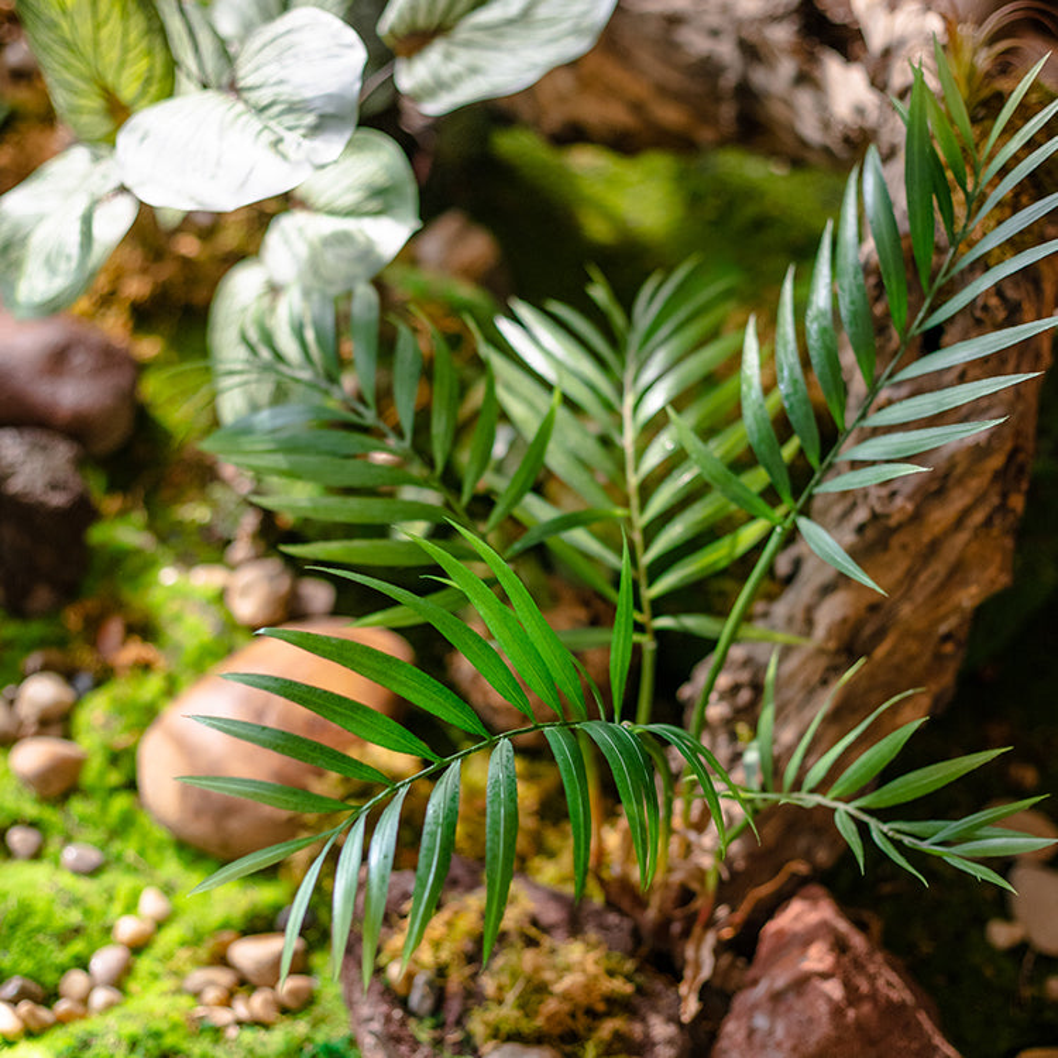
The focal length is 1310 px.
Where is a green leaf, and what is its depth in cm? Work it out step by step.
Location: (250, 120)
Edge pixels: (134, 193), (363, 47)
Span in the image = √((363 - 134)² + (193 - 47)²) = 272 px
True span ≈ 9.9 cm
Distance = focal length · true span / span in the image = 1310 · 9.9 / 272 = 47.7 cm
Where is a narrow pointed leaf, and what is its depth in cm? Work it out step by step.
Location: (390, 676)
Edge pixels: (274, 628), (485, 730)
Span in the image = √((485 - 274)² + (730 - 628)²) = 234 px
True span ≈ 7.4 cm
Distance = focal length · true span / span in the image = 1310 · 7.4 / 234 = 41.4 cm
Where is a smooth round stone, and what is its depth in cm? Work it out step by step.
Location: (47, 765)
Edge pixels: (7, 758), (79, 769)
Span in the image = √((79 - 7)² + (769 - 758)²) = 73 px
True span ≈ 3.3 cm
Distance = focal length · true span / span in the image = 1310 · 3.3 / 73 = 59.2 cm
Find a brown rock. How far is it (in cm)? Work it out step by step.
Location: (247, 759)
Edge pixels: (157, 818), (391, 632)
Span in the image = √((391 - 157)² + (818 - 632)²) = 299 px
True span ≈ 13.3 cm
Distance = focal length · true span / span in the image = 1310 · 13.3 / 299 = 58.3 cm
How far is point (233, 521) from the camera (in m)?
0.686
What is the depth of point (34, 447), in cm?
64.9
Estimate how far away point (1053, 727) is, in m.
0.639
